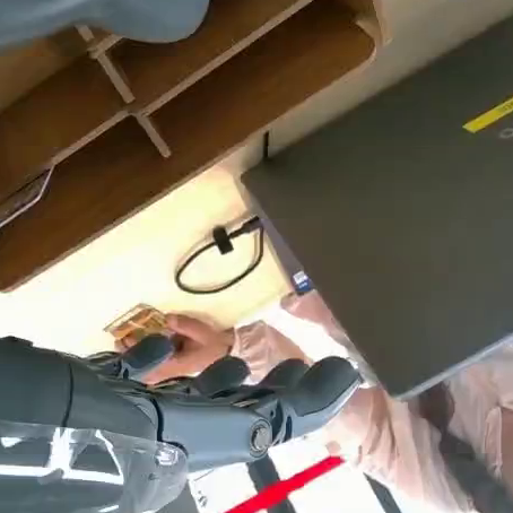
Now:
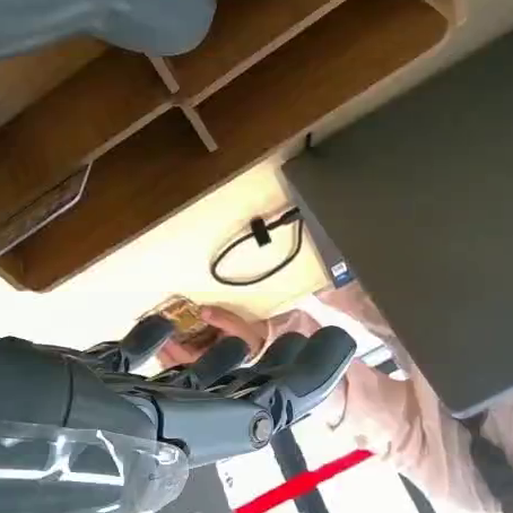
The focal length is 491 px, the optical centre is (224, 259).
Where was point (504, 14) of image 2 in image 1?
[442, 35]
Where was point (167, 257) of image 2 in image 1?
[132, 265]
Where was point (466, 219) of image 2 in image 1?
[406, 222]
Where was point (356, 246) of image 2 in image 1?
[307, 250]
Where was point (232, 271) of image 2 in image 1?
[196, 280]
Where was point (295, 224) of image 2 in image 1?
[256, 232]
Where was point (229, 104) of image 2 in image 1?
[181, 115]
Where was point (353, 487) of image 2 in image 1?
[323, 494]
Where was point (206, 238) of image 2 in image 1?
[168, 248]
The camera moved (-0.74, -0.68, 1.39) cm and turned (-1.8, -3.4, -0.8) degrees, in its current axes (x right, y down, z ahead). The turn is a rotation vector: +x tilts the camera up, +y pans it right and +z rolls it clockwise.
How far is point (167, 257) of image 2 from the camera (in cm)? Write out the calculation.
Same point in image 1: (132, 265)
Lens distortion: small
Corrected for the turn = (132, 265) rotated by (1.8, 3.4, 0.8) degrees = (162, 249)
Disparity in y = 249 − 257 = -8 px, too small to triangulate
Depth ≈ 43.4 cm
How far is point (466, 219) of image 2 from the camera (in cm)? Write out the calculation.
Same point in image 1: (406, 222)
Lens distortion: small
Corrected for the turn = (406, 222) rotated by (1.8, 3.4, 0.8) degrees = (441, 208)
Disparity in x = 441 − 466 = -25 px
Pixels from centre = 441 − 224 = 217 px
Depth = (focal length × move right − pixels from centre × move ahead) ÷ disparity = (491 × (-0.74) − 217 × 1.39) ÷ (-25) = (-363.34 − 301.63) ÷ (-25) = -664.97 ÷ (-25) = 26.6 cm
